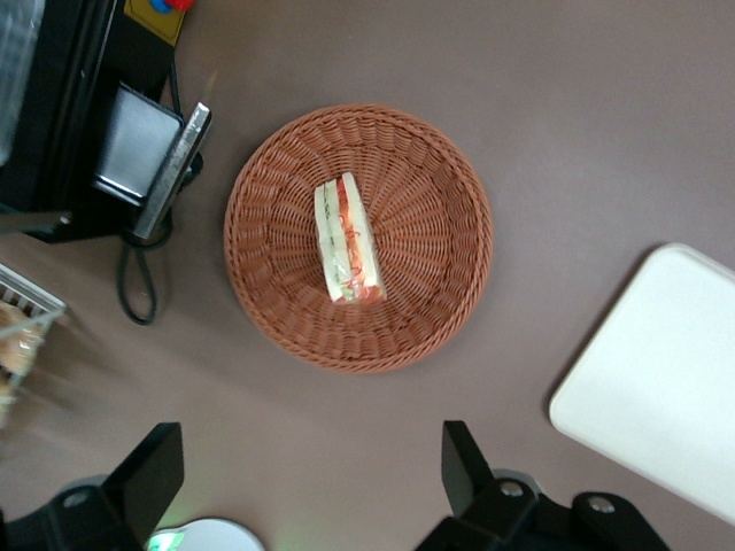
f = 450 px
Estimate depth: pixel (x=186, y=296).
=> About 56.6 centimeters
Measured from the camera, is pixel (x=318, y=437) farther than pixel (x=627, y=518)?
=> Yes
Please tell me the depth of pixel (x=668, y=181) as seen from the camera.
=> About 50.8 centimeters
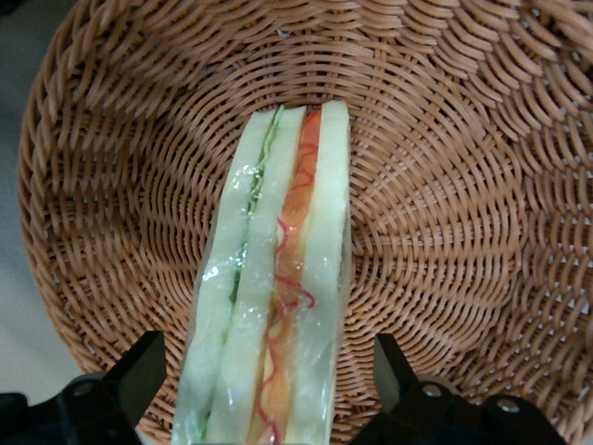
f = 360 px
Estimate depth: pixel (x=18, y=107).
=> About 22.4 centimeters
Measured from the camera, is pixel (x=316, y=346) farther than pixel (x=337, y=425)?
=> No
Please tell me the depth of pixel (x=352, y=201) as seen from the camera.
=> About 18.5 centimeters
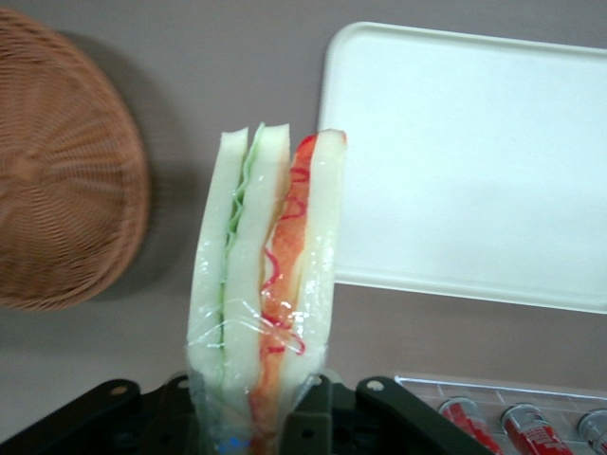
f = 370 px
Estimate depth: pixel (x=44, y=128).
=> About 37.2 centimeters
Measured from the camera, is pixel (x=523, y=93) farther than pixel (x=266, y=224)?
=> Yes
Please tell me the depth of pixel (x=572, y=94) as seen from the camera.
=> About 36.0 centimeters
